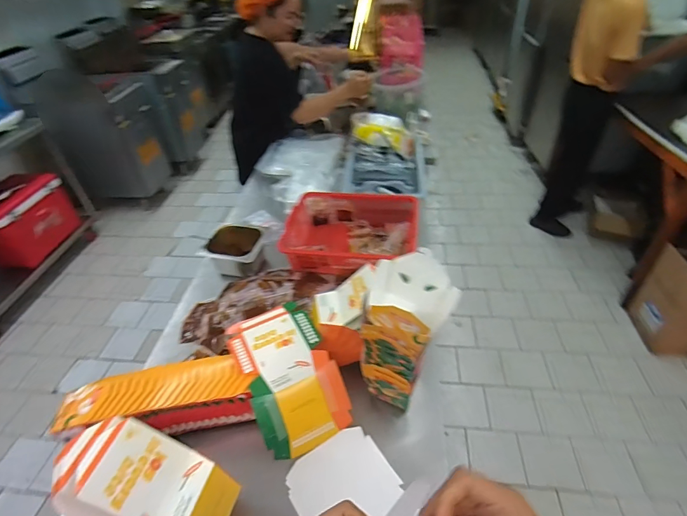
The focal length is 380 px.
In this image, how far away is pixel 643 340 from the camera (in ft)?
6.457

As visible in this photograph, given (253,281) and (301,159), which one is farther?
(301,159)

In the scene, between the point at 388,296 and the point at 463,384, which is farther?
the point at 463,384

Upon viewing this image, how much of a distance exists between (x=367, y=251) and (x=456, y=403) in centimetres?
98.9

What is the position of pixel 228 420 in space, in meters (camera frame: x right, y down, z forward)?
(-0.234, 0.330, 0.781)

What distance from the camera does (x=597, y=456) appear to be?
4.942ft

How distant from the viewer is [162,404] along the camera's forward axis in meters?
0.726

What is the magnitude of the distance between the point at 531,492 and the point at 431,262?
4.270ft

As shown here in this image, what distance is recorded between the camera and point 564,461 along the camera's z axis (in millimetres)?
1504

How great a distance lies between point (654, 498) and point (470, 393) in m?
0.706

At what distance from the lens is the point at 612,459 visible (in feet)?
4.925

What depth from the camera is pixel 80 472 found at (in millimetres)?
519

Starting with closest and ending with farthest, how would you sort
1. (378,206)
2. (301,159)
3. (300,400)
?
1. (300,400)
2. (378,206)
3. (301,159)

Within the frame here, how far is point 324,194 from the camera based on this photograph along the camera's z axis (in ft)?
4.296

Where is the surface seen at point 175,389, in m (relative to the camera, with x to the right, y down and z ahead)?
(-0.327, 0.256, 0.747)

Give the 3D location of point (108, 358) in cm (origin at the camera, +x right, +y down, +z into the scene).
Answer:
(-124.4, 53.2, 203.1)

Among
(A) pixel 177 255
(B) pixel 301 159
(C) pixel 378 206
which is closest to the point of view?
(C) pixel 378 206

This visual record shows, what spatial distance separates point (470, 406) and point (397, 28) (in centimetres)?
207.6

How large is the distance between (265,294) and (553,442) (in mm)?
1358

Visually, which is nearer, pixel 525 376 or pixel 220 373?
pixel 220 373

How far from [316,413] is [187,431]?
0.266m

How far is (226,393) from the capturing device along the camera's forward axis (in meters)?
0.747

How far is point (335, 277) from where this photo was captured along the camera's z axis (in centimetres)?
113.2
